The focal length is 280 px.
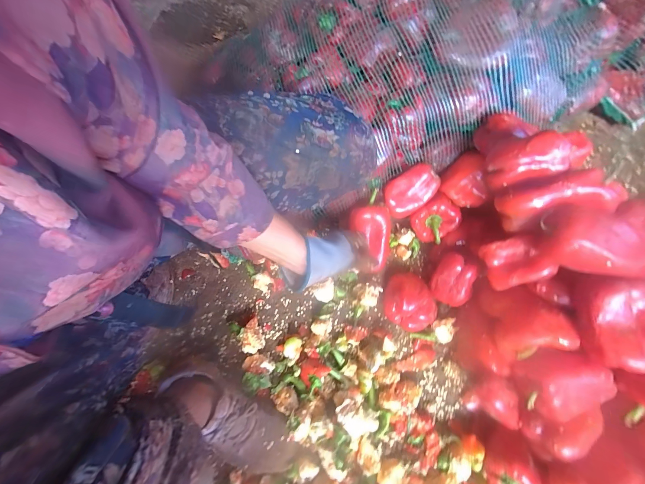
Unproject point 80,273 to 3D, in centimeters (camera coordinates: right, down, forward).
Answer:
(-13.8, 1.8, 15.7)

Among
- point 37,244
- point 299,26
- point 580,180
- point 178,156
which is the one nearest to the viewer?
point 37,244

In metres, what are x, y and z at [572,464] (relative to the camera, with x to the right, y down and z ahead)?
(0.288, 0.255, 0.318)

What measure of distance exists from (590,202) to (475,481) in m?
0.40

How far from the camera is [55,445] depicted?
0.14 m

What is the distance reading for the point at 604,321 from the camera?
297mm

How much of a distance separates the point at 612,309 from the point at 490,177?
197 mm

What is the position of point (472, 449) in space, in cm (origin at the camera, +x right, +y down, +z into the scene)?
(21.5, 29.8, 39.6)

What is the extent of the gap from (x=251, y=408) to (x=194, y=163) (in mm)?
357

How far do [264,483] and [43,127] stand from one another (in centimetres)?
48.9

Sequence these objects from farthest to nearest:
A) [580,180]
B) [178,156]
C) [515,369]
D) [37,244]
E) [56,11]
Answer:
1. [515,369]
2. [580,180]
3. [178,156]
4. [37,244]
5. [56,11]

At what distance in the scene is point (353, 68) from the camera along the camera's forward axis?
414 millimetres

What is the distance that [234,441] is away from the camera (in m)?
0.39

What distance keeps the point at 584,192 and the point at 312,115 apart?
1.059 feet

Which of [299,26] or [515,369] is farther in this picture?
[299,26]

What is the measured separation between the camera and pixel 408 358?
47.3 cm

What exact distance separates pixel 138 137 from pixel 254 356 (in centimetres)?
39.2

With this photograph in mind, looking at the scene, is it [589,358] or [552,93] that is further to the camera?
[552,93]

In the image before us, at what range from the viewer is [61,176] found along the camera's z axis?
0.459ft

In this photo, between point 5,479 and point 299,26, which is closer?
point 5,479

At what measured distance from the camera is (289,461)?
40.8 centimetres

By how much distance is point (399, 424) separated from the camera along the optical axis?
0.43 metres

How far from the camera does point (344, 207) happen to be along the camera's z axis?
510 mm
